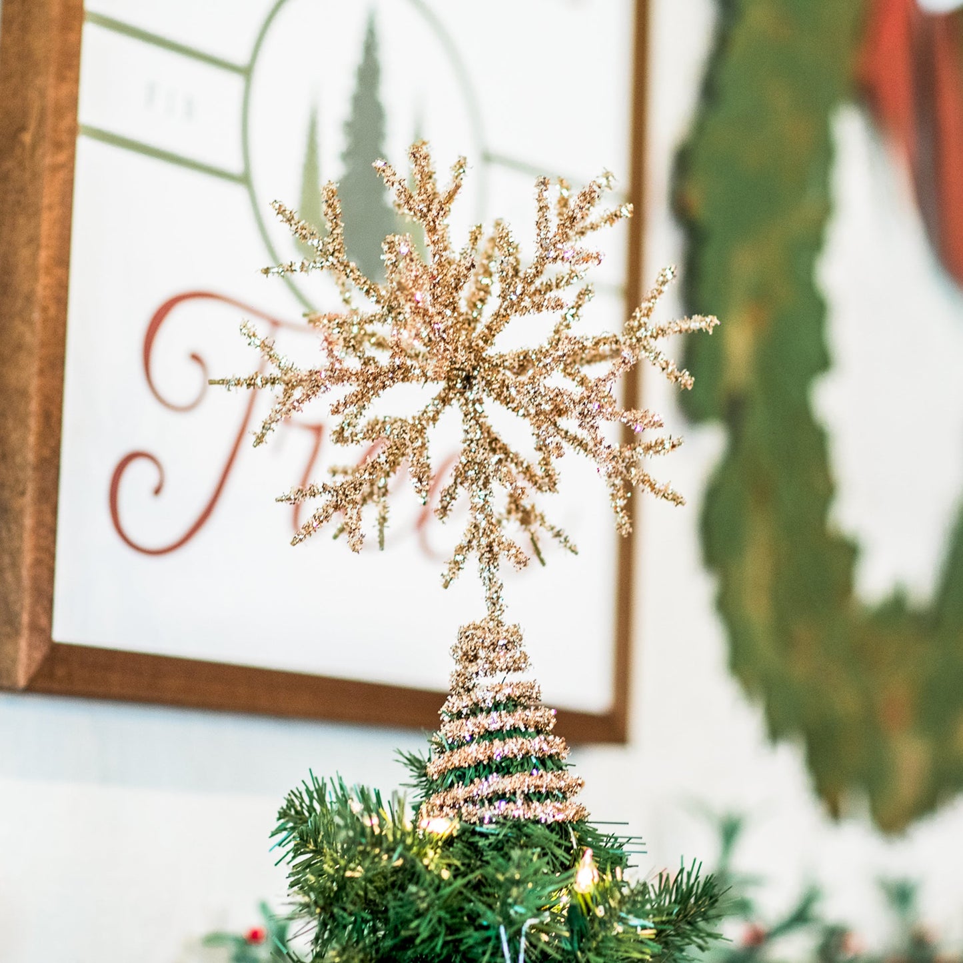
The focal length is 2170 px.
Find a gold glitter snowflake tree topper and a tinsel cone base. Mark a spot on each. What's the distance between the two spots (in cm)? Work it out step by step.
Gold glitter snowflake tree topper: pixel (489, 471), depth ~ 89.4 cm
Tinsel cone base: pixel (497, 738), depth ~ 87.3 cm
Offset across the image ~ 10.8 cm
Depth offset = 89.4 - 87.3 = 2.1 cm
Distance = sqrt(offset across the image**2 + depth offset**2) = sqrt(10.8**2 + 2.1**2) = 11.0 cm
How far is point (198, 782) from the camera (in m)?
1.115
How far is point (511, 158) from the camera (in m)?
1.292
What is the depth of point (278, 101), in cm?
116.4
